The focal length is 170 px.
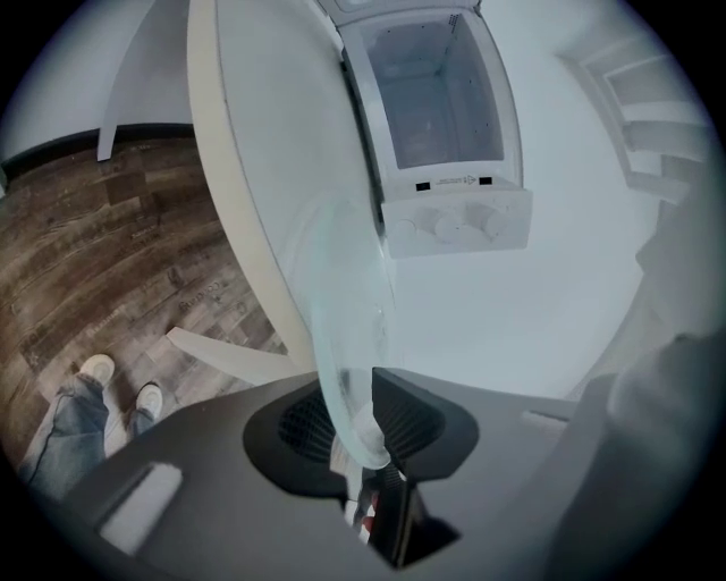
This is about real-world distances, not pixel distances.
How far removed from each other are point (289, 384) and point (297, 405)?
2.2 centimetres

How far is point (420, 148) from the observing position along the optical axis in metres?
0.21

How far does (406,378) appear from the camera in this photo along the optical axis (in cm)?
9.0

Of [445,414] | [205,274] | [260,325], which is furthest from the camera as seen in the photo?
[260,325]

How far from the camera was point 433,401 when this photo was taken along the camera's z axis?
0.06 m

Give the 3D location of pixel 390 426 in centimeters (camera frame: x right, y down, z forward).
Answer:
(1.8, 8.4, 8.7)

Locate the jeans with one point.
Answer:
(64,427)

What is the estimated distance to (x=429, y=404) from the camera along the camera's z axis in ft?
0.20

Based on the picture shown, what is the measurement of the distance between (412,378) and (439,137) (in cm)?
30.7

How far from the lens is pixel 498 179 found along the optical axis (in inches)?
7.80

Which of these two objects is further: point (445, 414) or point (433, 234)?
point (433, 234)

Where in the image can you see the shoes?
(98,369)

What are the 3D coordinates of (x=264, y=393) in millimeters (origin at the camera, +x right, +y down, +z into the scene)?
(-48, 53, 70)

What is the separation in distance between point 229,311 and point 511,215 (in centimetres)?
98.4

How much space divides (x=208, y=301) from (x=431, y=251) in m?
0.83

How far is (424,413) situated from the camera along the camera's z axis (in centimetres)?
6.3

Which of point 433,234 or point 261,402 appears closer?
point 261,402

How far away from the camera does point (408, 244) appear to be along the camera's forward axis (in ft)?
0.87

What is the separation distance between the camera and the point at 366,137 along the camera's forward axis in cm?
23.4
